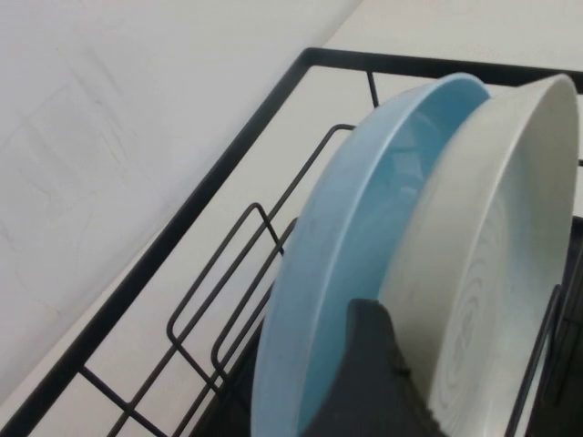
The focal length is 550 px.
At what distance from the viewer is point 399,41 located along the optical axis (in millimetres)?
531

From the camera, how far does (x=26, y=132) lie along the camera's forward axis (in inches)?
14.28

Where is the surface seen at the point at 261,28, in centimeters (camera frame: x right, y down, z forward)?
(-2.1, -17.9, 50.2)

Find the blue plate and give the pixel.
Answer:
(355, 238)

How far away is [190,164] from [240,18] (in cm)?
13.3

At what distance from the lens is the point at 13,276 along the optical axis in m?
0.387

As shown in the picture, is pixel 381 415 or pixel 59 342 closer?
pixel 381 415

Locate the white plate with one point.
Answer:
(492, 247)

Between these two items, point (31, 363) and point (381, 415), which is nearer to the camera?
point (381, 415)

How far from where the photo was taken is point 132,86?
41.5cm

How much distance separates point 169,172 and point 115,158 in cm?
5.6

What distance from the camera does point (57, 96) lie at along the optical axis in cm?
37.2

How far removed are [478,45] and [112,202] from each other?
0.337 m

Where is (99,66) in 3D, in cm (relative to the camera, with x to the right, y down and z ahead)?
(-13.0, -11.2, 38.9)

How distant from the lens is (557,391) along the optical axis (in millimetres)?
279

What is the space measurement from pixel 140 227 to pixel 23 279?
10.1 cm

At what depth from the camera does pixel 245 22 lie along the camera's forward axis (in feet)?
1.592

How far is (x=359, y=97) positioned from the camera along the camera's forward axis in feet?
1.630

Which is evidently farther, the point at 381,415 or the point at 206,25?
the point at 206,25
